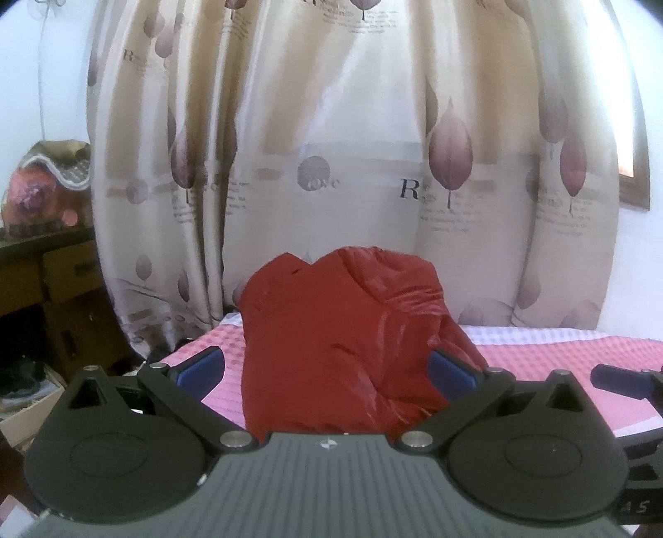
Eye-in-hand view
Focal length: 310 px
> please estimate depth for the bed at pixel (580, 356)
About 45 cm.
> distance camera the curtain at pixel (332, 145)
About 57 cm.
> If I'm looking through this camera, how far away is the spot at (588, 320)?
About 51 cm.
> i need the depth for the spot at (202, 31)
About 48 cm.
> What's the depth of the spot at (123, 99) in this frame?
About 60 cm.
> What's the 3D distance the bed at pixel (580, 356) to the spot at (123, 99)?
About 126 cm.
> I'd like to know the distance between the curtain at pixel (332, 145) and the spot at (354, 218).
About 16 cm.
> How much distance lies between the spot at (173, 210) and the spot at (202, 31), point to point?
About 47 cm.
